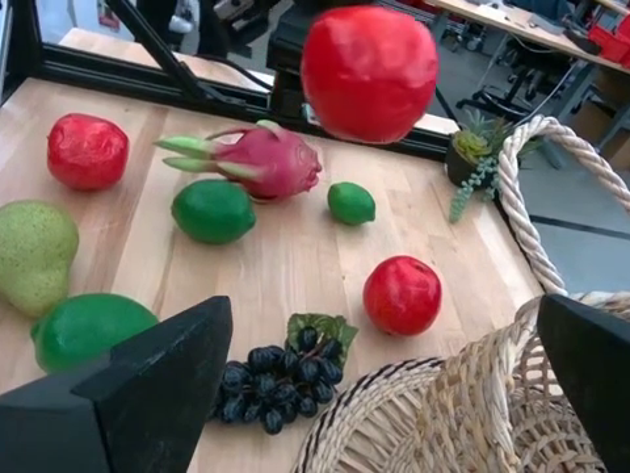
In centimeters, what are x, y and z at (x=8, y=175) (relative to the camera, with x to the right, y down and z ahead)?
(-32.2, -6.4, 46.6)

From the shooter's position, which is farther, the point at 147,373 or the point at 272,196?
the point at 272,196

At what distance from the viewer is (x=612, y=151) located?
9.868 ft

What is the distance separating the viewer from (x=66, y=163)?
0.435 meters

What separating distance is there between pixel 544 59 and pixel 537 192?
1.080 metres

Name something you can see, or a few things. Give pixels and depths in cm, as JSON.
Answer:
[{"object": "dragon fruit", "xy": [255, 160], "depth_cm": 49.1}]

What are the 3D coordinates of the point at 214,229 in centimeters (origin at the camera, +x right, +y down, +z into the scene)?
(-10.2, -0.7, 44.5)

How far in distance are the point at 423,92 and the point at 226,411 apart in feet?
0.852

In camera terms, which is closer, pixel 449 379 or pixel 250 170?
pixel 449 379

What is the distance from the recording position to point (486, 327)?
1.615ft

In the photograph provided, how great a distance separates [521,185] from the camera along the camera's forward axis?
2.514 meters

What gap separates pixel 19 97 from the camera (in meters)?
0.561

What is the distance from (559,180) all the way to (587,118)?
0.794 metres

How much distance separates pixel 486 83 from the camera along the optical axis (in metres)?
3.364

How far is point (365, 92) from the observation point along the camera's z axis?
22.2cm

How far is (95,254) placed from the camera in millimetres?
424

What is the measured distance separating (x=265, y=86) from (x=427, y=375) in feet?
1.780

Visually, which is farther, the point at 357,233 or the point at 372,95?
the point at 357,233
